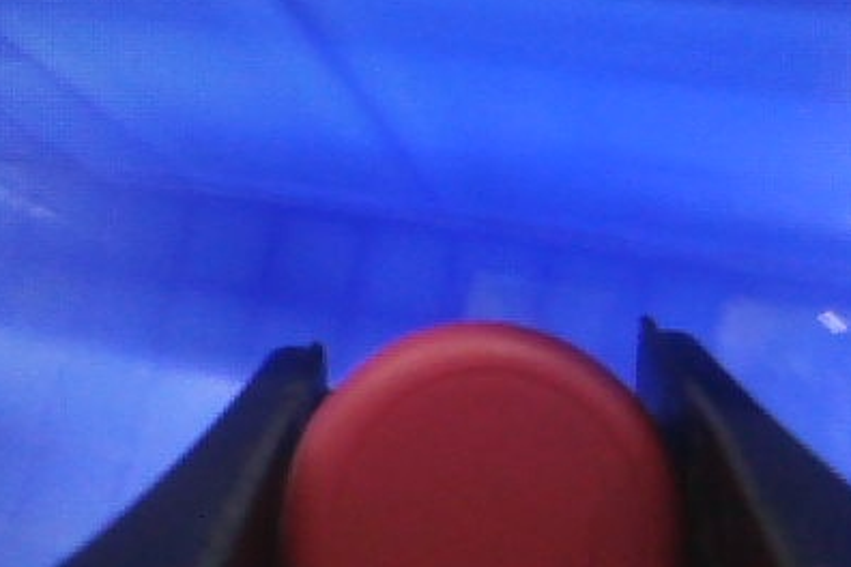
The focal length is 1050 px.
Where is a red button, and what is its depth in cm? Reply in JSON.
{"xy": [484, 522], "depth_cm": 8.6}
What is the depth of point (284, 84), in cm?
16.6
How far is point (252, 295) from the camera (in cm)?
24.2
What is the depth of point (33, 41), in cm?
16.7
